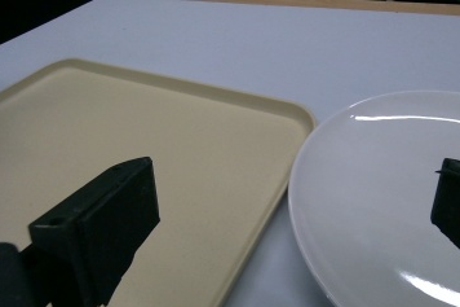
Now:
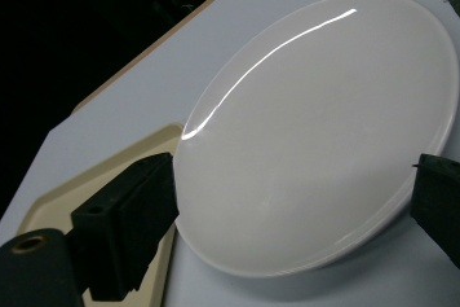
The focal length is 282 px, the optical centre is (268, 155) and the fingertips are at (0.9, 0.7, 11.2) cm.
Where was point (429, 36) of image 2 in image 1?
out of view
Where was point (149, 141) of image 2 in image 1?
[256, 101]
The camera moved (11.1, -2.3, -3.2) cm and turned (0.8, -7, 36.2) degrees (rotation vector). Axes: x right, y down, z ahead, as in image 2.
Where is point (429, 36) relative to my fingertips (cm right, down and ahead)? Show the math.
Match in image 1: out of view, so can't triangulate
Depth ≈ 14.8 cm
Right of the camera ≈ 8.6 cm
Down from the camera ≈ -6.3 cm
From the fingertips = (right, down, depth) - fingertips = (8.6, -6.3, 14.8) - (0.9, 0.7, 11.2) = (7.7, -7.0, 3.6) cm
Is that point where the fingertips would close? no
